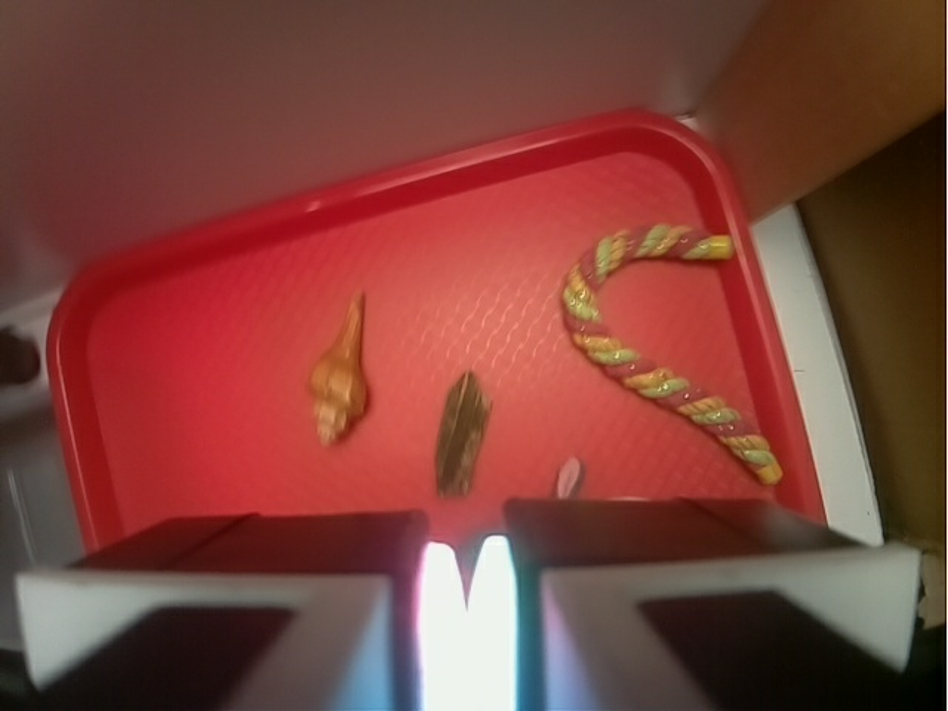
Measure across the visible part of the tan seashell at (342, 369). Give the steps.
Physical span ≈ 2.5 cm
Opposite edges: (312, 370), (360, 369)
Span in pixels = √((360 - 312)² + (370 - 369)²) = 48 px
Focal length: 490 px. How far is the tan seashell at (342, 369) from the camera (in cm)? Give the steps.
Distance from the camera = focal length × physical span / span in pixels = 490 × 2.5 / 48 = 25.5 cm
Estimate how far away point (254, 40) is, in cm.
16.2
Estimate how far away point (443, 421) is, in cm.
26.1
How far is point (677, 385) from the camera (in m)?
0.250
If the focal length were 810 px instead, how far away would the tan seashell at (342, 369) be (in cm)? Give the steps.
Distance from the camera = focal length × physical span / span in pixels = 810 × 2.5 / 48 = 42.2 cm
